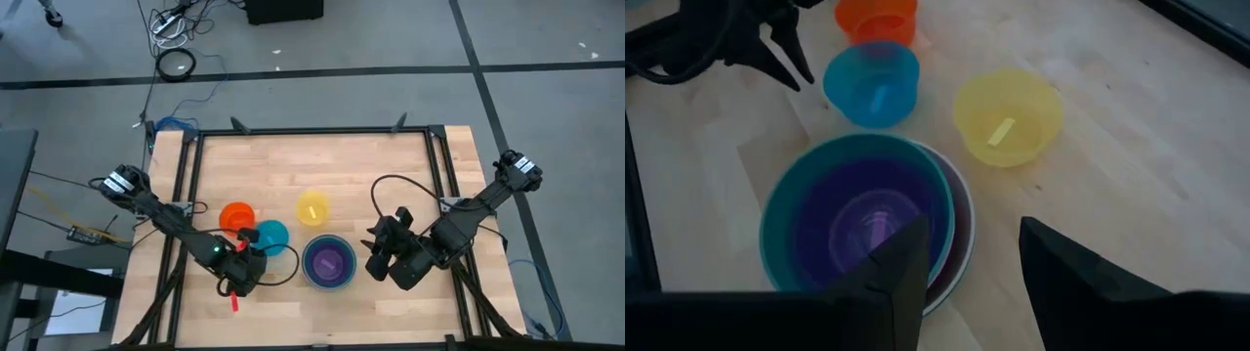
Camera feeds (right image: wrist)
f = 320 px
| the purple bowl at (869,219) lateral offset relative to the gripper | 7.7 cm to the left. |
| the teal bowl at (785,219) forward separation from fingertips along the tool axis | 13.6 cm. |
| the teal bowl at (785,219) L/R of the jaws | Left. |
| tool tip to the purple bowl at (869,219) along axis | 17.2 cm. |
